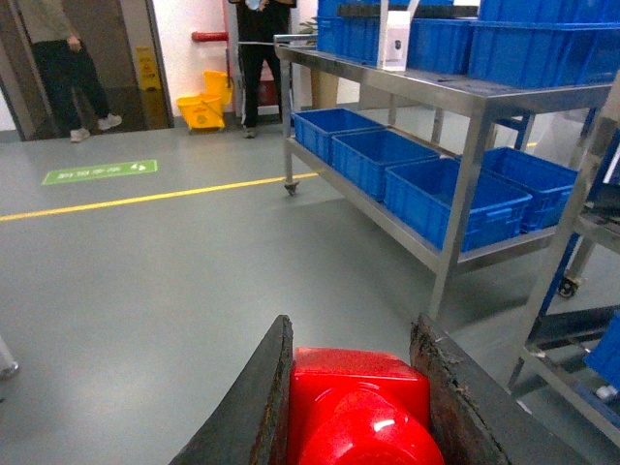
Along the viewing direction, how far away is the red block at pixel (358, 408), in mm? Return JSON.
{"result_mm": 74}
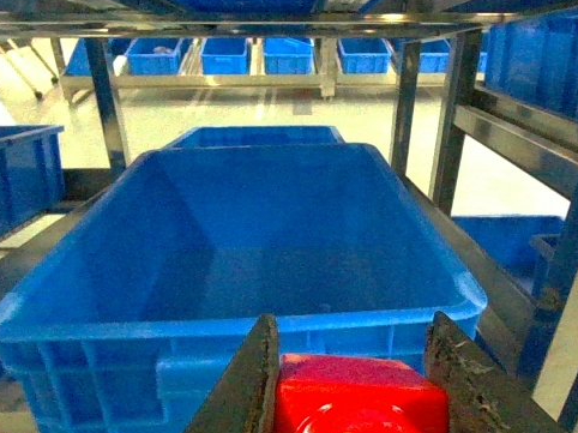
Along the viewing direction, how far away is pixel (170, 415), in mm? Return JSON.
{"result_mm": 317}
